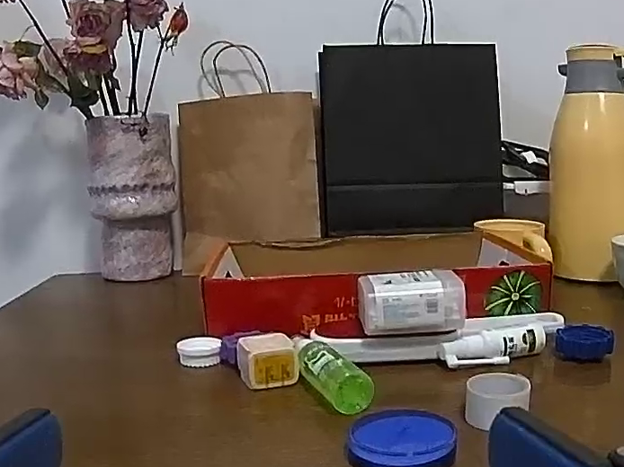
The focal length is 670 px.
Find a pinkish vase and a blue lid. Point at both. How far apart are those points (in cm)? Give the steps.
Pinkish vase: pixel (128, 149), depth: about 90.8 cm
Blue lid: pixel (387, 444), depth: about 37.9 cm
Gap across the image: about 37.0 cm
Depth gap = 90.8 - 37.9 = 52.9 cm
Straight-line distance = sqrt(gap across the image^2 + depth gap^2) = sqrt(37.0^2 + 52.9^2) = 64.6 cm
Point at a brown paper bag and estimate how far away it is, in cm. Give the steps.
Location: (247, 149)
Edge pixels: (179, 158), (315, 153)
Apparent size = sqrt((315 - 179)^2 + (158 - 153)^2) = 136 px
Actual size: about 20.6 cm
Distance = focal length * actual size / apparent size = 670 * 20.6 / 136 = 101.5 cm
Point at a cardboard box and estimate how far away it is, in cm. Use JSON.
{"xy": [298, 286], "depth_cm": 58.9}
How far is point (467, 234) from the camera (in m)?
0.82
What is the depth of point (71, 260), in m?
1.06
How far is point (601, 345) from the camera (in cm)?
51.1
